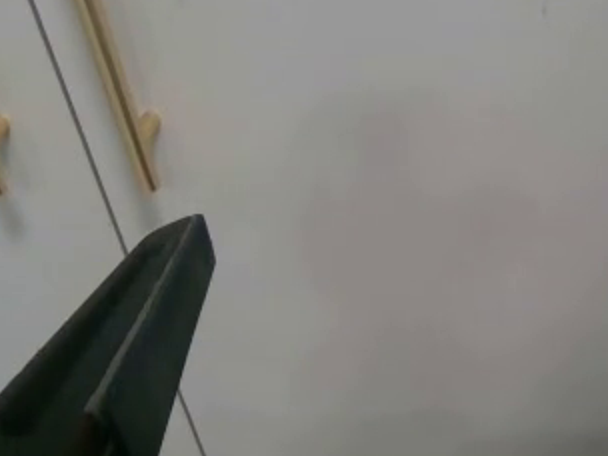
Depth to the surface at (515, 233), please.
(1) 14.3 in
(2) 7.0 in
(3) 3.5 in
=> (1)
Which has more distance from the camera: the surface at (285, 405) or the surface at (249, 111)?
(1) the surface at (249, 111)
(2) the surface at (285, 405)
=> (2)
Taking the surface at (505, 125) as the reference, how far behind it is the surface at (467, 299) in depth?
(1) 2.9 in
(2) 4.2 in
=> (1)
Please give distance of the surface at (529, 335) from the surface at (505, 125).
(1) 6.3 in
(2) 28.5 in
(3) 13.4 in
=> (1)
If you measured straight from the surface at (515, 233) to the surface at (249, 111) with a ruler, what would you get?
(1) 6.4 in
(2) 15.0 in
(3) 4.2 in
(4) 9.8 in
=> (1)
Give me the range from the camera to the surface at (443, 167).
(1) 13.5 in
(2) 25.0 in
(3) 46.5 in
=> (1)
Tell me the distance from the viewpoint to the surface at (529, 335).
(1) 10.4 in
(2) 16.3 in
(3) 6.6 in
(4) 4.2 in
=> (2)
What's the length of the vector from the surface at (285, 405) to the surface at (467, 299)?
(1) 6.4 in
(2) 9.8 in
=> (1)
